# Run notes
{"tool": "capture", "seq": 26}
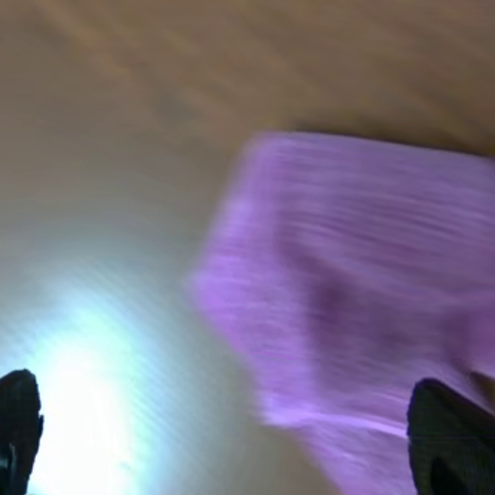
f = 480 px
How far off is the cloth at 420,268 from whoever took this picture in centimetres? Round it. Around 22 cm
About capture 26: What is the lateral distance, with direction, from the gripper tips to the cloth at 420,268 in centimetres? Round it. Right by 9 cm
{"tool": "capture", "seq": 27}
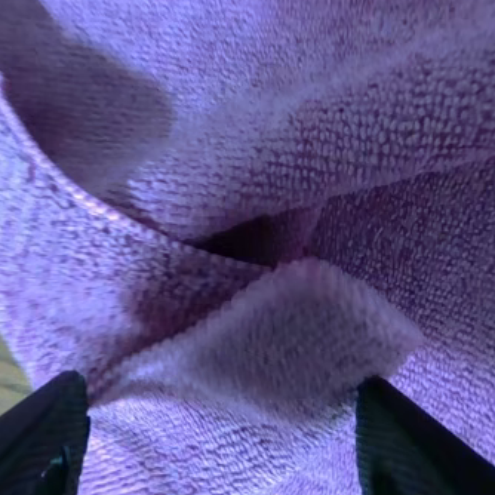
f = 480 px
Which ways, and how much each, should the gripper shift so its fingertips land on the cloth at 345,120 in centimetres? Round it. Right by 2 cm / up by 6 cm / forward by 1 cm
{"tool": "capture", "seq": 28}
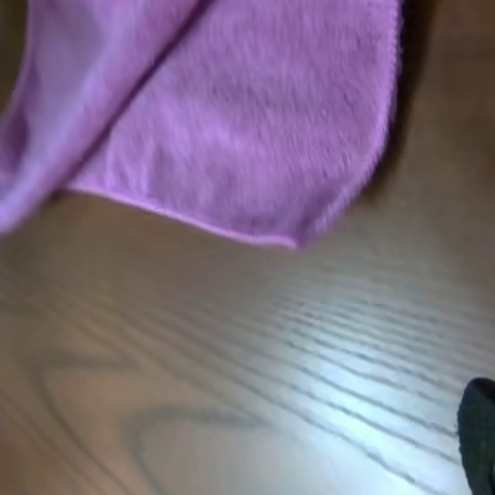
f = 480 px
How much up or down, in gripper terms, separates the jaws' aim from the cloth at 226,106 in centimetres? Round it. Up by 4 cm
